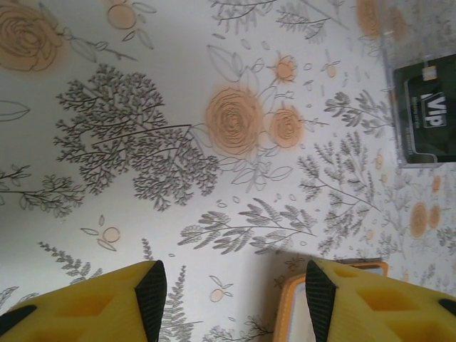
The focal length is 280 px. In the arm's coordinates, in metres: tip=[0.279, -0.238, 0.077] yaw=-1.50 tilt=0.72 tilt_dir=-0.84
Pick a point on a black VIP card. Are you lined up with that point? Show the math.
Black VIP card: at (426, 102)
Where the gripper would land, going straight down: (166, 233)
Error right in the picture ~ 0.232 m
Error up in the picture ~ 0.087 m
Picture right, in the arm's axes = (cos(yaw), sin(yaw)) = (cos(-1.50), sin(-1.50)) = (0.071, -0.997)
Picture up, in the arm's axes = (-sin(yaw), cos(yaw)) = (0.997, 0.071)
Move = error right * picture right + error up * picture up = 0.232 * (0.071, -0.997) + 0.087 * (0.997, 0.071) = (0.103, -0.225) m
Target = tip + move = (0.279, -0.238) + (0.103, -0.225) = (0.382, -0.463) m
Length of the move = sqrt(0.103**2 + (-0.225)**2) = 0.247 m
Lined up (within 0.02 m)? 0.247 >= 0.02, so no
